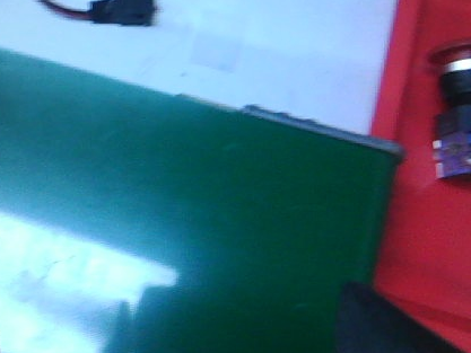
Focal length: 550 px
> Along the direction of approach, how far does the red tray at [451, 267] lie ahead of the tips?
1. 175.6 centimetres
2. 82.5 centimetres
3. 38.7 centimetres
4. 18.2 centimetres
4
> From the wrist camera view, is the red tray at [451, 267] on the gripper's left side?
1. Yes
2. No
2
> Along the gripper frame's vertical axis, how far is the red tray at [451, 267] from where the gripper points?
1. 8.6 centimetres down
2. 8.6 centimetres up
1
